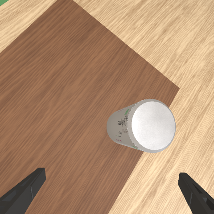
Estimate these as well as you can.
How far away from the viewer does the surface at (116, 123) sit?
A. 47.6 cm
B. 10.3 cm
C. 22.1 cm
C.
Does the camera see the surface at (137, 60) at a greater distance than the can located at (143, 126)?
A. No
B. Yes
B.
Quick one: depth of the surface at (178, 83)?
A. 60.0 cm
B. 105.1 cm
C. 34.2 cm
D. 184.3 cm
C.
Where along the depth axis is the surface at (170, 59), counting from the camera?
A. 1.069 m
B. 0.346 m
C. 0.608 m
B.
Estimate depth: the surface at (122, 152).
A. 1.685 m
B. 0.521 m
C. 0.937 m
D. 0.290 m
D.
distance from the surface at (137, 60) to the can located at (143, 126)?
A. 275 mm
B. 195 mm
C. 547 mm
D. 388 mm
B.
